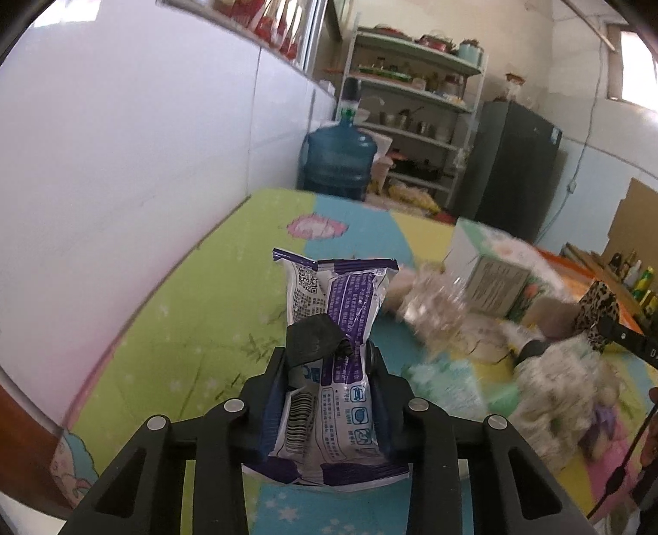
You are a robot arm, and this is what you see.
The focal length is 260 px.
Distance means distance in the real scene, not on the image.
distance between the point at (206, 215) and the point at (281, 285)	0.16 m
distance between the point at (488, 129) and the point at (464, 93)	0.39 m
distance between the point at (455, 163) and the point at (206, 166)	1.94 m
